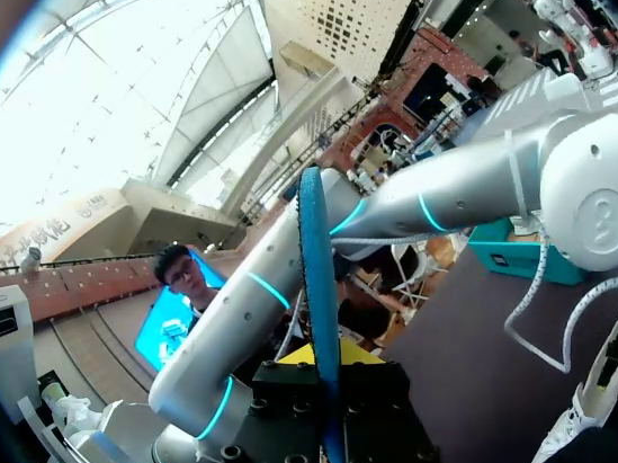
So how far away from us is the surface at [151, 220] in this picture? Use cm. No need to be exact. 540 centimeters.
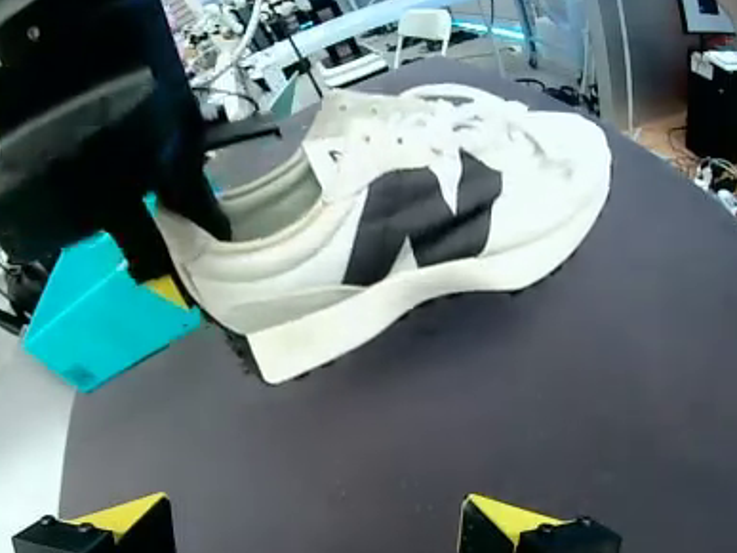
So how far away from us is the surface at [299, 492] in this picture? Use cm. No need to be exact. 30 centimeters.
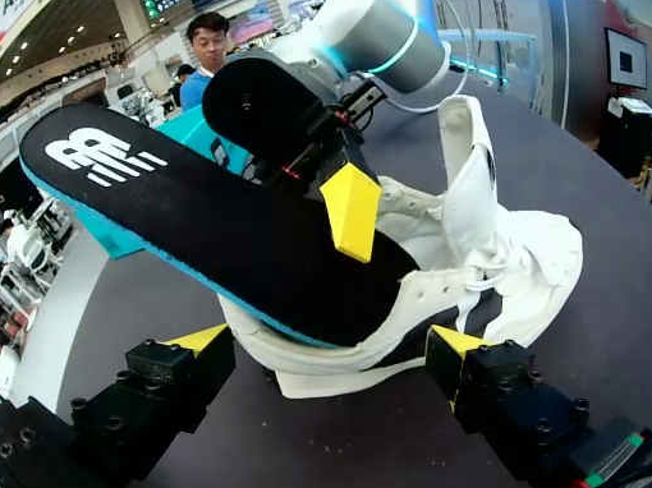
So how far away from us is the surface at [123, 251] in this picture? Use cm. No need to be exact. 42 centimeters.
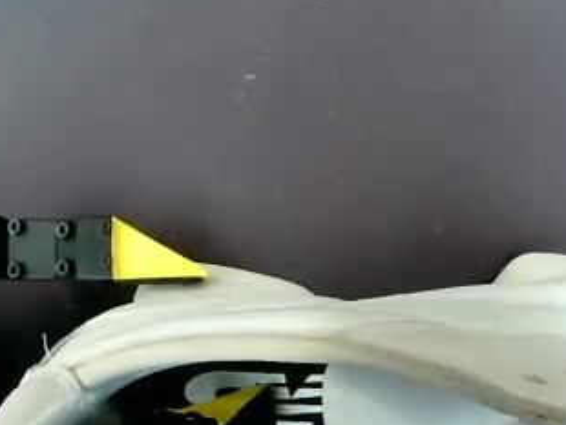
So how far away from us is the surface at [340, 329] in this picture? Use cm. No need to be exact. 8 centimeters.
